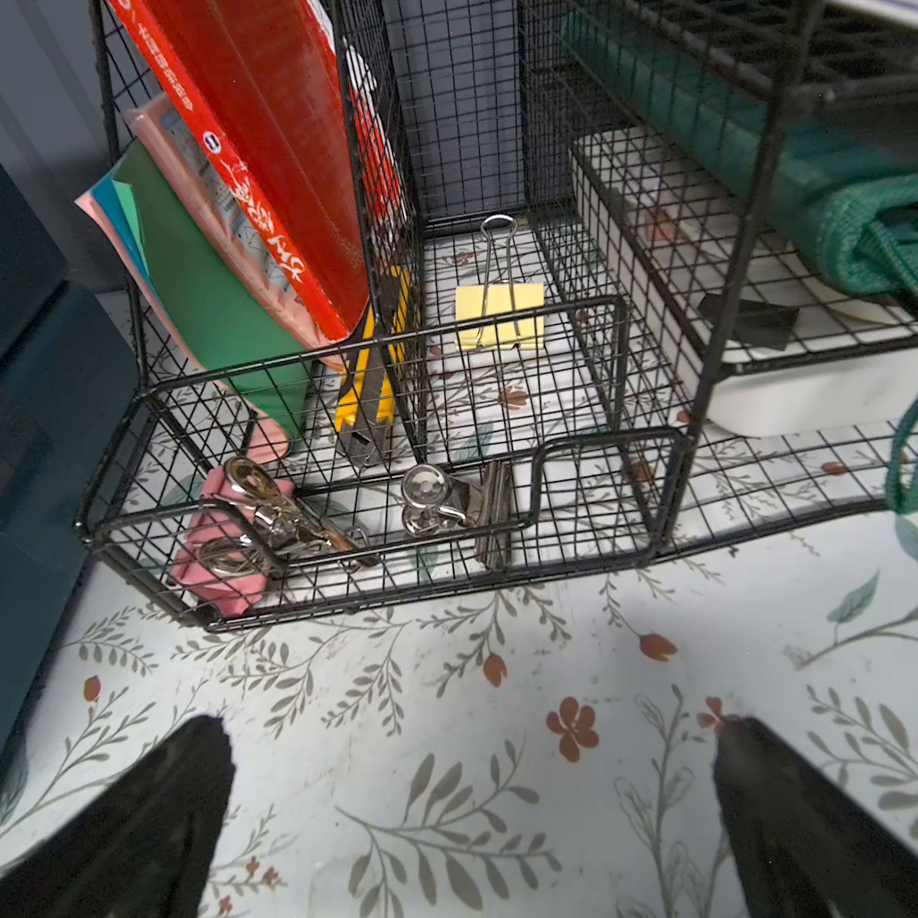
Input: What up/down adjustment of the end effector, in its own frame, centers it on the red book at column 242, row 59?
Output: Move 0.130 metres up.
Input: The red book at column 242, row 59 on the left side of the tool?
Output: yes
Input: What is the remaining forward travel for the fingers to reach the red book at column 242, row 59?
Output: 0.202 metres in the pointing direction.
